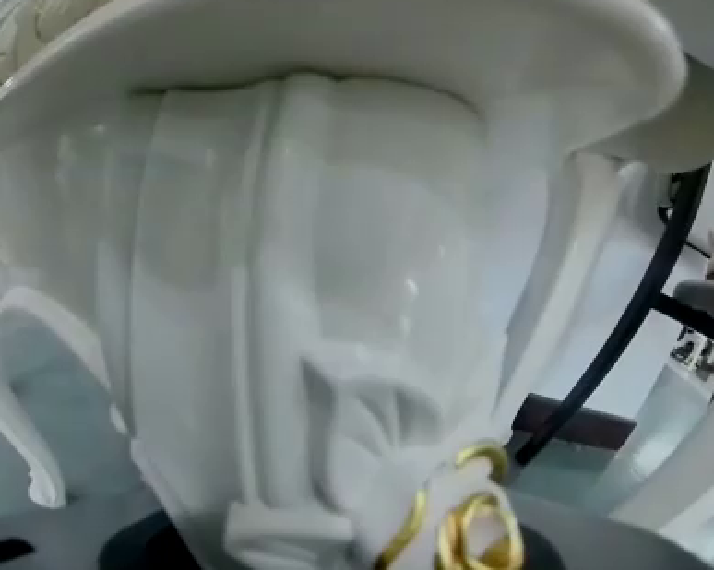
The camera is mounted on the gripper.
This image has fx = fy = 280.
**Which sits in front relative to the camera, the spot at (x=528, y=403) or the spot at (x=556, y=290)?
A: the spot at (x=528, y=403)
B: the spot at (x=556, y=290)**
B: the spot at (x=556, y=290)

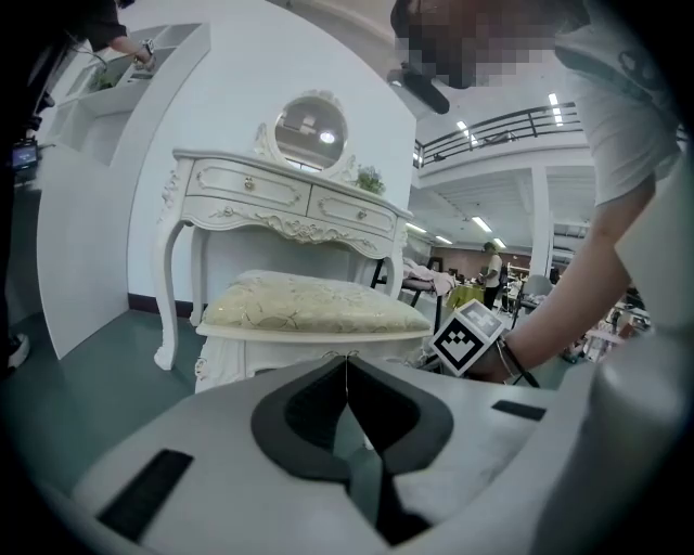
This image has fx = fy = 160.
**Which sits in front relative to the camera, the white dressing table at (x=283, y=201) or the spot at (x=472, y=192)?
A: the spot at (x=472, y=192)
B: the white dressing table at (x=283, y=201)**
B: the white dressing table at (x=283, y=201)

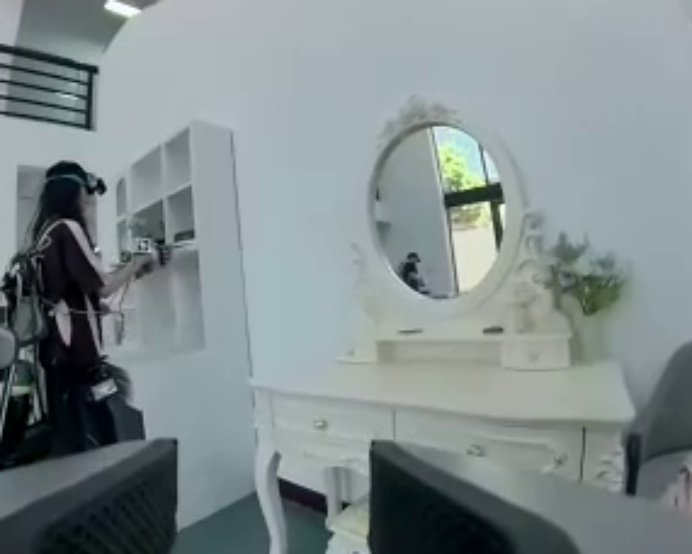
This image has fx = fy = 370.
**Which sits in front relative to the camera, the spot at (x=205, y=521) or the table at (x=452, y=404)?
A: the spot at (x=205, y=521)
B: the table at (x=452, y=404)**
B: the table at (x=452, y=404)

